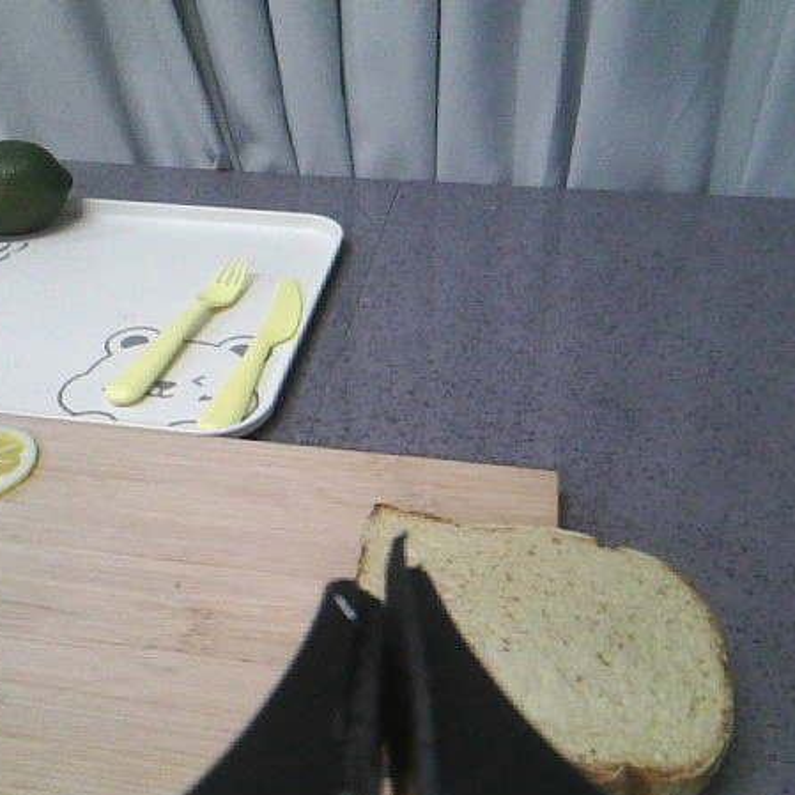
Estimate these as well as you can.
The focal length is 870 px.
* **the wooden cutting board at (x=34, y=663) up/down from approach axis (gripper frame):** down by 14.3 centimeters
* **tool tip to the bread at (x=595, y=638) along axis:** 17.7 centimeters
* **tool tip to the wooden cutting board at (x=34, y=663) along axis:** 18.5 centimeters
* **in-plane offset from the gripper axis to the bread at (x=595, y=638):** right by 8.2 centimeters, then down by 12.5 centimeters
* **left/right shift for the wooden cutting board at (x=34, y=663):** left by 13.3 centimeters
